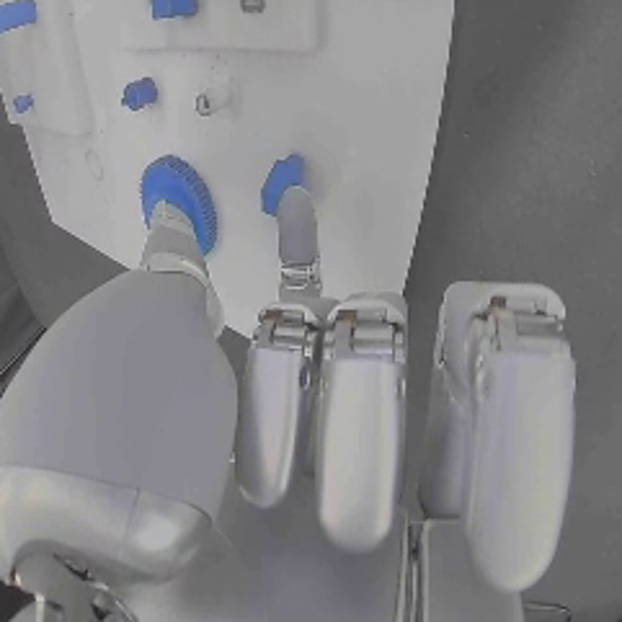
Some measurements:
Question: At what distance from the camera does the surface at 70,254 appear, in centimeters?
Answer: ~36.3 centimeters

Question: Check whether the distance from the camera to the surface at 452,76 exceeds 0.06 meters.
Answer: yes

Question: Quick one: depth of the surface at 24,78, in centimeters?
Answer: ~19.5 centimeters

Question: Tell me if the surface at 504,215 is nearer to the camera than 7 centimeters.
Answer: no

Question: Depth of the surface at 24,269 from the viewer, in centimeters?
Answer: ~55.2 centimeters

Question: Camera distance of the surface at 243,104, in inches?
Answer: ~6.1 inches

